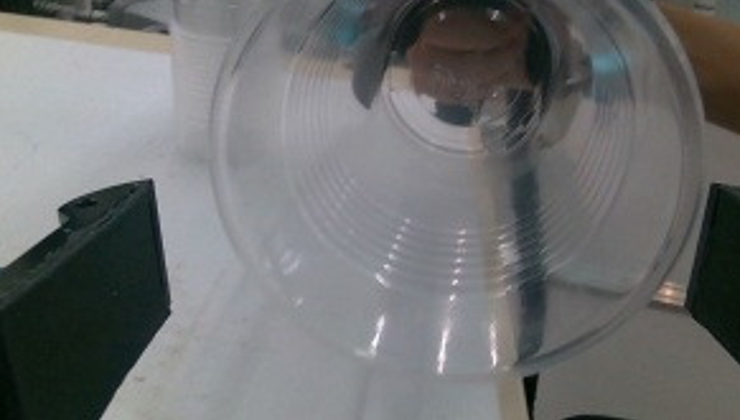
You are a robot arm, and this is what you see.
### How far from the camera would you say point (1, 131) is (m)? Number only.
0.393

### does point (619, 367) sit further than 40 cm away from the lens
yes

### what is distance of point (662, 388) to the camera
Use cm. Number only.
101.8

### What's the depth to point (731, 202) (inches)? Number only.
3.5

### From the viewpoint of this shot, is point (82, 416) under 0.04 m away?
no

